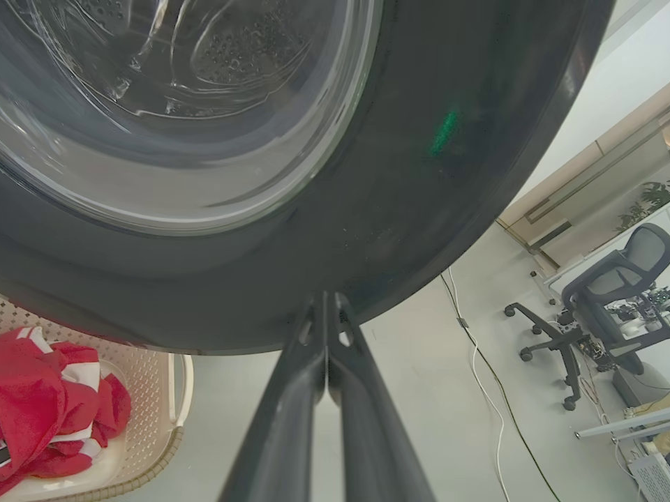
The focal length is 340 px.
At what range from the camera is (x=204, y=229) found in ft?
0.649

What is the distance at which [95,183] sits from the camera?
0.184 metres

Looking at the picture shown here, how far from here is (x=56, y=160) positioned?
181mm

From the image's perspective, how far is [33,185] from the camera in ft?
0.590

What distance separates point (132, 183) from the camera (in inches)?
7.53

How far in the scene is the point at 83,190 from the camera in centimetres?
18.2

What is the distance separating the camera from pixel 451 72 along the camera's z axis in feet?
0.468
